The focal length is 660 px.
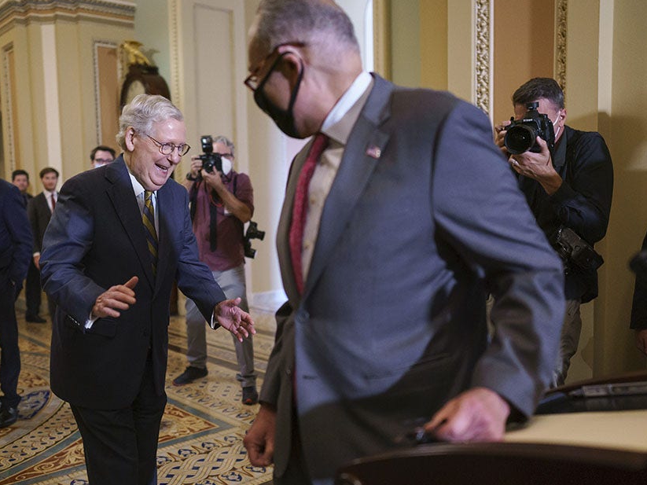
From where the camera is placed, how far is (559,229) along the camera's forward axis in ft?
8.35

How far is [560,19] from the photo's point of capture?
3.24m

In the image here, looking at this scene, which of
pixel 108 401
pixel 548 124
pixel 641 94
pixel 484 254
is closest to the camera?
pixel 484 254

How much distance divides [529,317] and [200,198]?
3.76 metres

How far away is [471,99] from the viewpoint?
138 inches

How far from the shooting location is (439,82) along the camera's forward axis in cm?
371

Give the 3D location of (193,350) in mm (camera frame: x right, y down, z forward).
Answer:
(-950, 788, 4806)

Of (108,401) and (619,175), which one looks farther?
(619,175)

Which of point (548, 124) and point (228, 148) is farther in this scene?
point (228, 148)

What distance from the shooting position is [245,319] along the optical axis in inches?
82.3

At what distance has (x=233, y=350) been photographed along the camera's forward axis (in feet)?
18.8

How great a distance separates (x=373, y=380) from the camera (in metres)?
1.15

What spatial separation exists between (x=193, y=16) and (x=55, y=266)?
19.4 feet

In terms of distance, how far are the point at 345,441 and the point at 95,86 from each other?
26.9 ft

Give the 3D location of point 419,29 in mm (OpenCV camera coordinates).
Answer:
(576, -1281, 4010)

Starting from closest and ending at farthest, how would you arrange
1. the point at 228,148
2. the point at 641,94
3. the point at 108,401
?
1. the point at 108,401
2. the point at 641,94
3. the point at 228,148

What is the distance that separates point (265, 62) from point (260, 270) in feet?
22.6

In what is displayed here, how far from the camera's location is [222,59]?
25.0ft

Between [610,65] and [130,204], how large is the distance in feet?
7.39

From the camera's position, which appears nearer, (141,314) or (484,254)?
(484,254)

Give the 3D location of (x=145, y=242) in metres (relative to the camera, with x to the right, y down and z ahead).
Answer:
(-0.60, 0.00, 2.20)

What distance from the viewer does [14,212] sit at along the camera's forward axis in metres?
4.00

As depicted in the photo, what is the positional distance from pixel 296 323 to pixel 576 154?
1.88 metres
